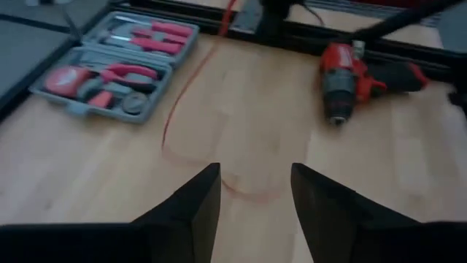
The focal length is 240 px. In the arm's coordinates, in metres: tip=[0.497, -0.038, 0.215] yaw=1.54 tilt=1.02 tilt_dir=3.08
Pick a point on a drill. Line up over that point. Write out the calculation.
Drill: at (355, 81)
Going straight down, the gripper lands at: (235, 260)
Gap right in the image ≈ 0.190 m
Gap up in the image ≈ 0.244 m
Image right, in the arm's axes = (cos(yaw), sin(yaw)) = (cos(1.54), sin(1.54)) = (0.031, 1.000)
Image up, in the arm's axes = (-sin(yaw), cos(yaw)) = (-1.000, 0.031)
Move = gap right * image right + gap up * image up = 0.190 * (0.031, 1.000) + 0.244 * (-1.000, 0.031) = (-0.238, 0.198) m
New position = tip + move = (0.497, -0.038) + (-0.238, 0.198) = (0.259, 0.160) m
Length of the move = sqrt((-0.238)^2 + 0.198^2) = 0.310 m
Lined up before the move (within 0.02 m)? 0.310 >= 0.02, so no
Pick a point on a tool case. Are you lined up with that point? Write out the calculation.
Tool case: at (103, 53)
Going straight down, the gripper lands at: (235, 260)
Gap right in the image ≈ -0.246 m
Gap up in the image ≈ 0.334 m
Image right, in the arm's axes = (cos(yaw), sin(yaw)) = (cos(1.54), sin(1.54)) = (0.031, 1.000)
Image up, in the arm's axes = (-sin(yaw), cos(yaw)) = (-1.000, 0.031)
Move = gap right * image right + gap up * image up = -0.246 * (0.031, 1.000) + 0.334 * (-1.000, 0.031) = (-0.342, -0.236) m
New position = tip + move = (0.497, -0.038) + (-0.342, -0.236) = (0.155, -0.274) m
Length of the move = sqrt((-0.342)^2 + (-0.236)^2) = 0.416 m
Lined up (within 0.02 m)? 0.416 >= 0.02, so no
